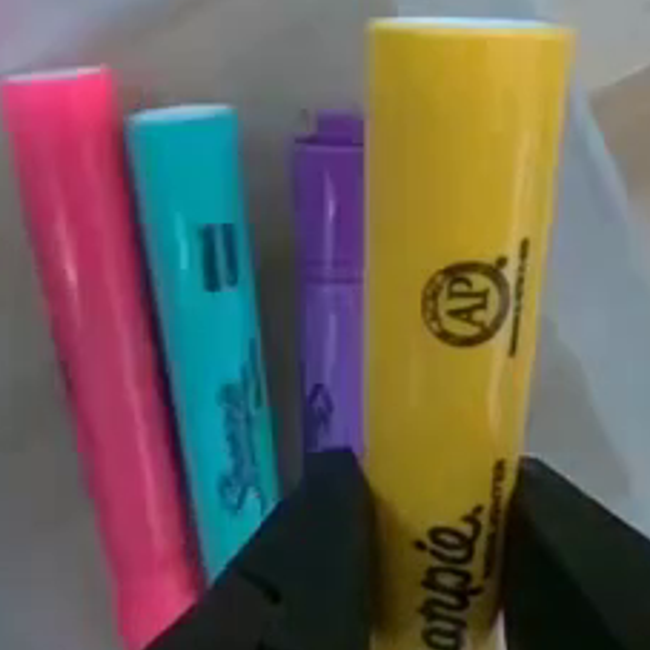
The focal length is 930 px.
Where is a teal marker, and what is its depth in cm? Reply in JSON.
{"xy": [184, 138], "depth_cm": 14.5}
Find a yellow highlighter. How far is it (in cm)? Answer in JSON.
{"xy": [471, 73], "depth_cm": 7.8}
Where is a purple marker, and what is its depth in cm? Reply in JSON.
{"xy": [330, 153], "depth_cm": 15.0}
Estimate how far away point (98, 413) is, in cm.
16.3
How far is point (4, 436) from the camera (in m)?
0.185
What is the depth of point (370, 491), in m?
0.094
